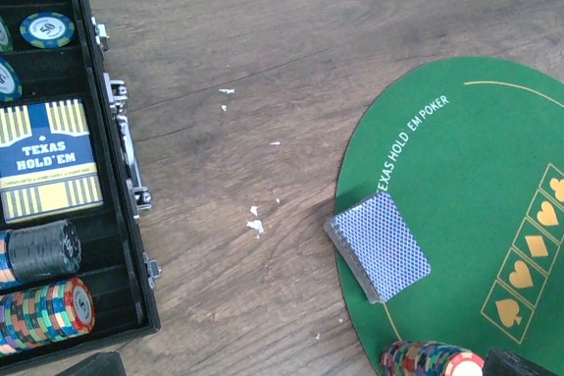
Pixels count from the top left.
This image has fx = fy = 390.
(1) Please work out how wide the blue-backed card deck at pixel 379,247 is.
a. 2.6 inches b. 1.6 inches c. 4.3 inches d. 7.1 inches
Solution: a
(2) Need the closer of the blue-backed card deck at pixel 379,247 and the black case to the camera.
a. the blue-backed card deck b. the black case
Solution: b
